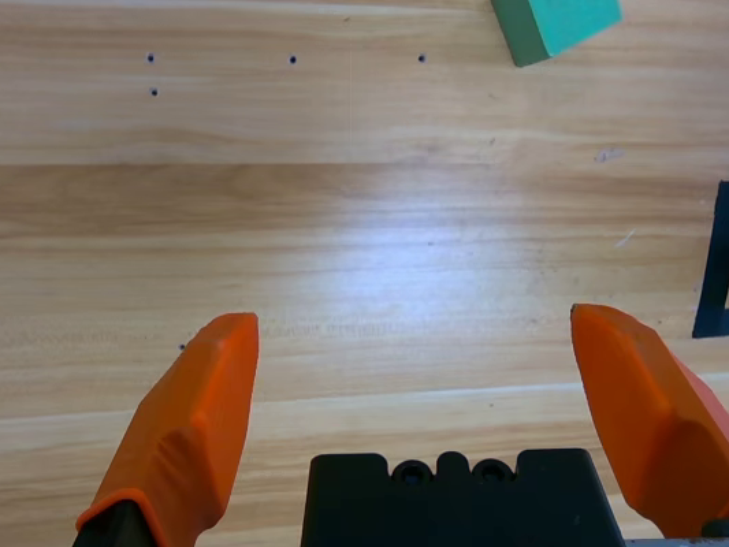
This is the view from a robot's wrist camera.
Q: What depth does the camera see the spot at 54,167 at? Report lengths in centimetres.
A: 28.0
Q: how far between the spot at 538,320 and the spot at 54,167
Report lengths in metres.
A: 0.284
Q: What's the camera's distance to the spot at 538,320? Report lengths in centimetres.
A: 33.2
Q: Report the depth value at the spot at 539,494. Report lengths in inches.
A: 2.8
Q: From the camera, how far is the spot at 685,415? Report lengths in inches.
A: 3.6
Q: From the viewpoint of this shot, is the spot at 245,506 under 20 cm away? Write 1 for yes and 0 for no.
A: 0
